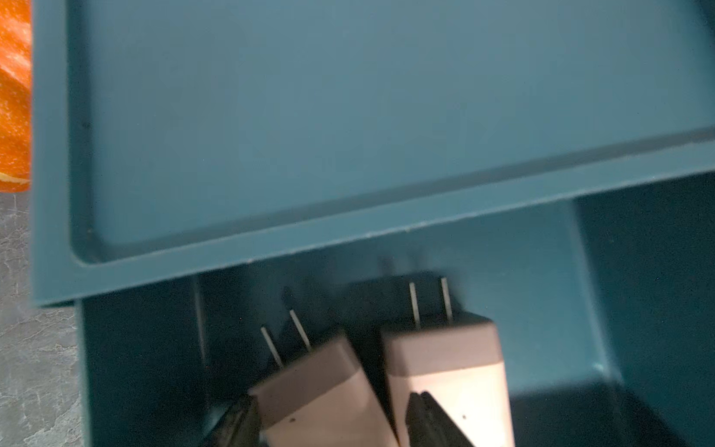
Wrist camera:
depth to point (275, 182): 0.071m
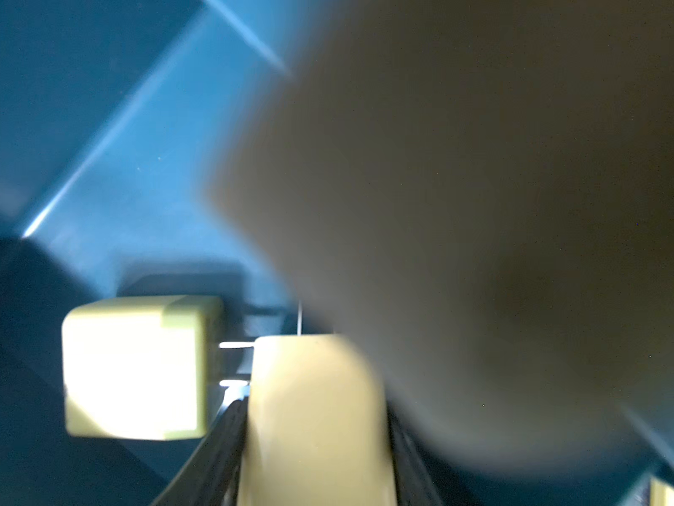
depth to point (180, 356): 0.086m
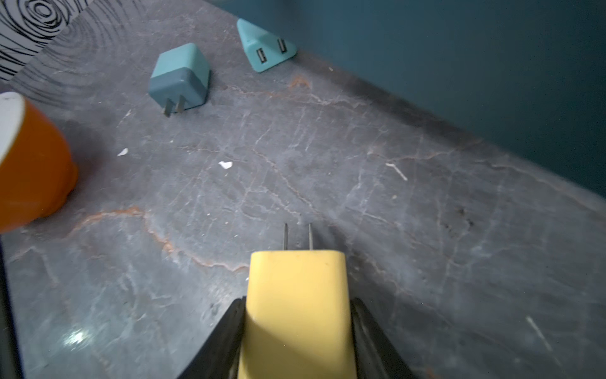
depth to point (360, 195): 0.122m
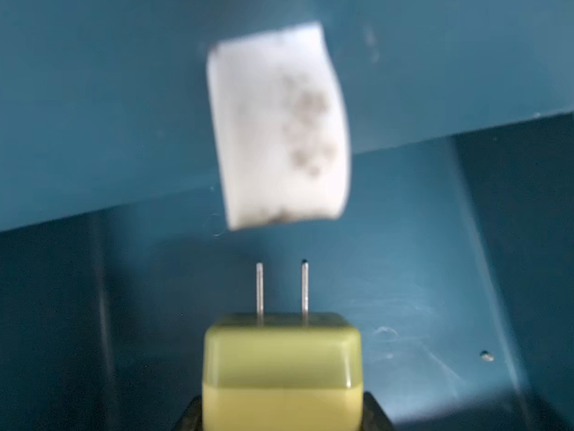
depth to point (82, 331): 0.123m
